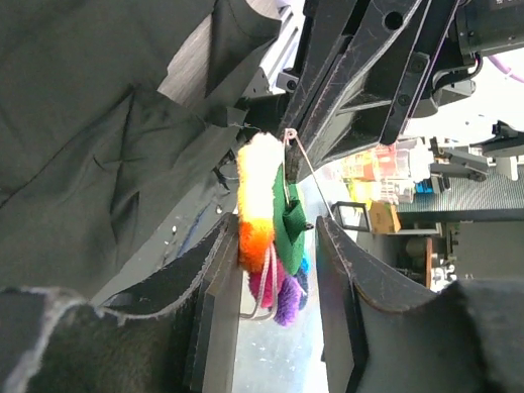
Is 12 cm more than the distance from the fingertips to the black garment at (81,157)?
No.
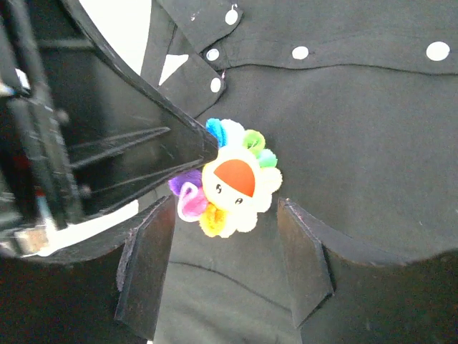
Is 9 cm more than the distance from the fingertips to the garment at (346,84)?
No.
